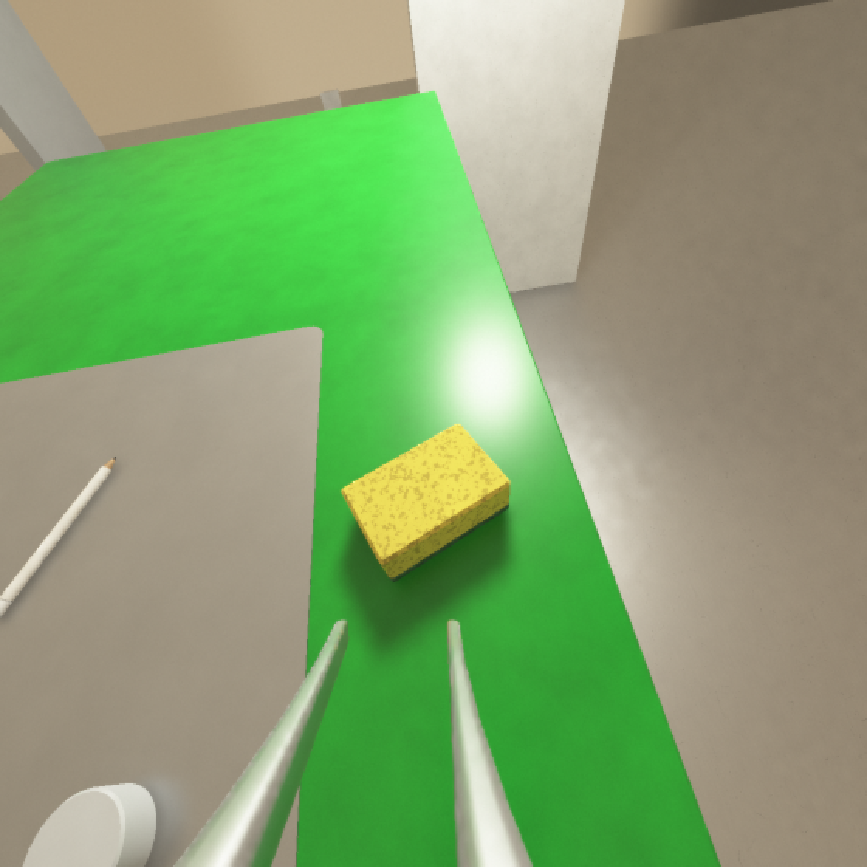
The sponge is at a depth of 24.9 cm.
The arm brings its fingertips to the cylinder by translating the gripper 14.0 cm left, 13.5 cm down and 6.5 cm forward.
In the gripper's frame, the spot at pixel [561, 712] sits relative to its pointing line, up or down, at 10.3 cm down.
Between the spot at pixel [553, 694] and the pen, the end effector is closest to the spot at pixel [553, 694].
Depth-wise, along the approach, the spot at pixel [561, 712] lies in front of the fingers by 9.7 cm.
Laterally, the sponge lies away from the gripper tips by 0.4 cm right.
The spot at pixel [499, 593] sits 15.9 cm from the gripper's fingertips.
